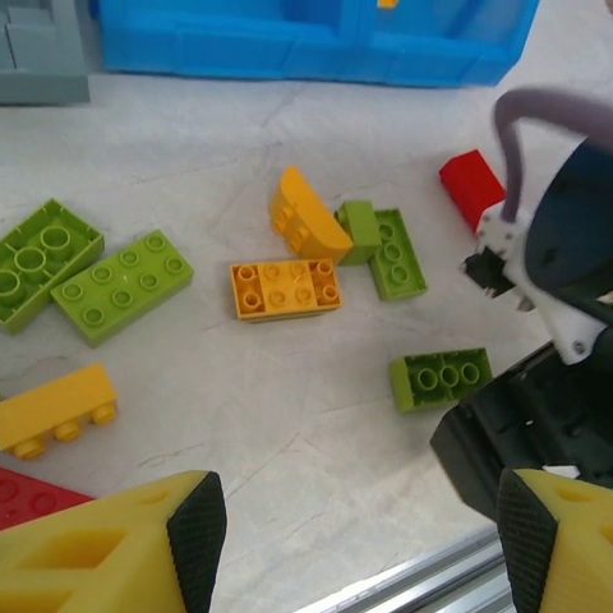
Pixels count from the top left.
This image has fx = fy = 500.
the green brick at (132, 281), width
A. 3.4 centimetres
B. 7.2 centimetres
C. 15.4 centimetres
A.
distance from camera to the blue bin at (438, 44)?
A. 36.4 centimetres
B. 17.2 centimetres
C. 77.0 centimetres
A.
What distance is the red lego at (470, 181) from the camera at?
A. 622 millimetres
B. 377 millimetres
B.
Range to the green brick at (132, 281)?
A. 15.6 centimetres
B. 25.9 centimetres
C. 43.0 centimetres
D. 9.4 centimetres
B.
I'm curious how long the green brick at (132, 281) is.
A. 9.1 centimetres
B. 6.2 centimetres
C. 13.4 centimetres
B.
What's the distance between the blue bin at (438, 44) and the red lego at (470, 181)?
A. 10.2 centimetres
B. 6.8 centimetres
A.
